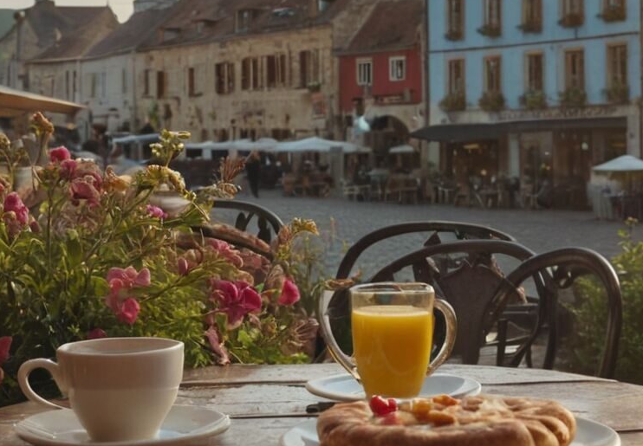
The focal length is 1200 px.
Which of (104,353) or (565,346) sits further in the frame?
(565,346)

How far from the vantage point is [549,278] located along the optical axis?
343 cm

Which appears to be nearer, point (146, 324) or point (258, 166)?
point (146, 324)

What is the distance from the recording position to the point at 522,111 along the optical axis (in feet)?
113

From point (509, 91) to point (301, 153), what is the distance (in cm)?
1037

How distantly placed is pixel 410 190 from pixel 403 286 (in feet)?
105

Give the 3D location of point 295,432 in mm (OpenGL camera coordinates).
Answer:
(-38, -299, -1731)

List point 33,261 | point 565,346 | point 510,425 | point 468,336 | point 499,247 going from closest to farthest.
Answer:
point 510,425, point 33,261, point 499,247, point 468,336, point 565,346

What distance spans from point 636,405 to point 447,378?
0.34m

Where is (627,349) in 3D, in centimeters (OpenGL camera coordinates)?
(129, -53, -506)

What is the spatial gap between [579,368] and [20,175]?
15.2 ft

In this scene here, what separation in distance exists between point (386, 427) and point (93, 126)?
2105 inches

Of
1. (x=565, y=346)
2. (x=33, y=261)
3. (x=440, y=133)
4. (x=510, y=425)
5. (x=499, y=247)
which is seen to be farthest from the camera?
(x=440, y=133)

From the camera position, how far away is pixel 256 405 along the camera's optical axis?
2183 mm

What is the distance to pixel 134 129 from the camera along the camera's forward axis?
5235 centimetres

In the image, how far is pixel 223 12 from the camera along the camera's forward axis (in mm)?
49512

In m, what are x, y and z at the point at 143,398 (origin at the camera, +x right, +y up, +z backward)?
(-0.25, -0.25, -1.73)

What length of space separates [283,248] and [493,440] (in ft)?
3.76

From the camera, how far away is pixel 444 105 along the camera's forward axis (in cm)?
3649

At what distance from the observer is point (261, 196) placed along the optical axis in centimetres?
3807

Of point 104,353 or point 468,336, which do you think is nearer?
point 104,353

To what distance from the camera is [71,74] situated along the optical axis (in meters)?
59.3

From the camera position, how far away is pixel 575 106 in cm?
3275
